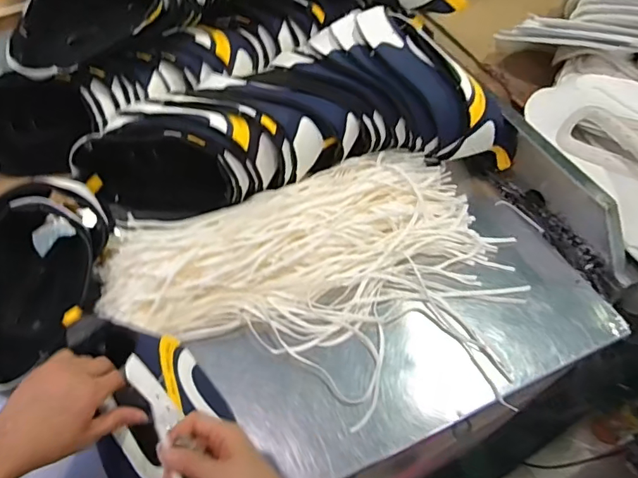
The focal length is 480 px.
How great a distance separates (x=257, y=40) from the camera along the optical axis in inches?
29.39

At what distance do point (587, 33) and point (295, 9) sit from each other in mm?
413

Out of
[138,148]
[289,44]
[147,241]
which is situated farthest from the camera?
[289,44]

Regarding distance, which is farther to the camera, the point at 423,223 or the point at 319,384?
the point at 423,223

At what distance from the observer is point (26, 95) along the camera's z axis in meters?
0.708

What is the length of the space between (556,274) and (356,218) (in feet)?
0.874

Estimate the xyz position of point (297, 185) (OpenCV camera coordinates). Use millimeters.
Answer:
(-32, -74, 677)

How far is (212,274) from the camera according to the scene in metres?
0.583

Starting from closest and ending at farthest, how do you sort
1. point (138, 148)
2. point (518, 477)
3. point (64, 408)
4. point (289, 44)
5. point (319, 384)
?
1. point (64, 408)
2. point (319, 384)
3. point (138, 148)
4. point (289, 44)
5. point (518, 477)

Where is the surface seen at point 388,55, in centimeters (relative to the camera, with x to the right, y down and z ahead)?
(8.7, -23.7, 64.8)

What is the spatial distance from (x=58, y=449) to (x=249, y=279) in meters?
0.281

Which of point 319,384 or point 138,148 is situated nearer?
point 319,384

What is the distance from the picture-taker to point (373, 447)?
502 millimetres

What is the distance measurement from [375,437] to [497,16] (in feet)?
3.179

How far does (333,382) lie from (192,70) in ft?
1.580

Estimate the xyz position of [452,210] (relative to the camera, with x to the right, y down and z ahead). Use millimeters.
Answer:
(177, -37, 667)

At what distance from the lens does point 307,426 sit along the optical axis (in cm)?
51.5

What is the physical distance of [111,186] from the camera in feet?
2.245

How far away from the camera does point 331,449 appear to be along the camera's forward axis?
0.502 meters

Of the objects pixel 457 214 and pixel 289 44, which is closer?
pixel 457 214

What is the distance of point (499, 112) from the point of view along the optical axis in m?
0.685

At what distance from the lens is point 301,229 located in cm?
62.8

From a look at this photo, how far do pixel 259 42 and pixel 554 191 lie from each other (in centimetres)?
48.1
